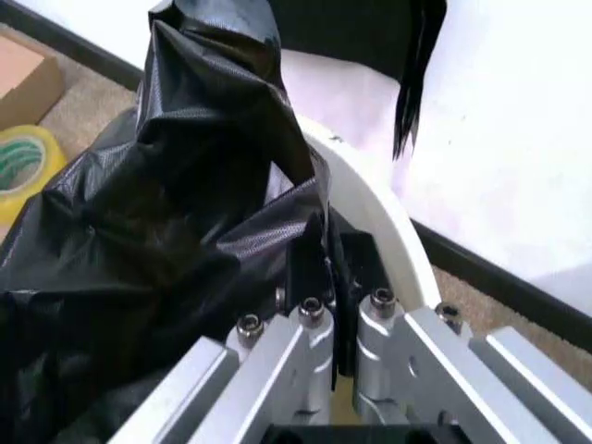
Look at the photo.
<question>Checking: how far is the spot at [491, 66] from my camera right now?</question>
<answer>about 28.8 cm</answer>
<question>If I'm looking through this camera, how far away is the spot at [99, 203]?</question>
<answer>about 16.8 cm</answer>
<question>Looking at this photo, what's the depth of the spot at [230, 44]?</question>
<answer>about 14.9 cm</answer>
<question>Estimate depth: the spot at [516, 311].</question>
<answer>about 47.1 cm</answer>
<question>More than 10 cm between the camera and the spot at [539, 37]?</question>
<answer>yes</answer>
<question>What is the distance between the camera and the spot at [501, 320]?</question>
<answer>about 46.2 cm</answer>
